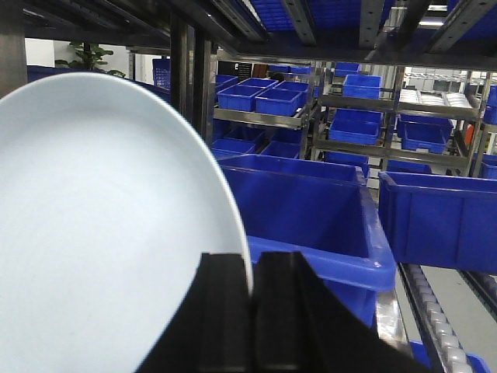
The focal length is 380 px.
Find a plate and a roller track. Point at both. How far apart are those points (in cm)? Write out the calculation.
Plate: pixel (102, 234), depth ≈ 17.5 cm
Roller track: pixel (443, 318), depth ≈ 56.7 cm
Gap in the image plane ≈ 40.0 cm
Depth gap = 56.7 − 17.5 = 39.2 cm
Total distance = √(gap in the image plane² + depth gap²) = √(40.0² + 39.2²) = 56.0 cm
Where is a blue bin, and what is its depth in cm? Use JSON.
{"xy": [303, 210], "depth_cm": 72.1}
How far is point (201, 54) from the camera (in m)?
1.01
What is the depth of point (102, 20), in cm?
97.5
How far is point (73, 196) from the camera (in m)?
0.18
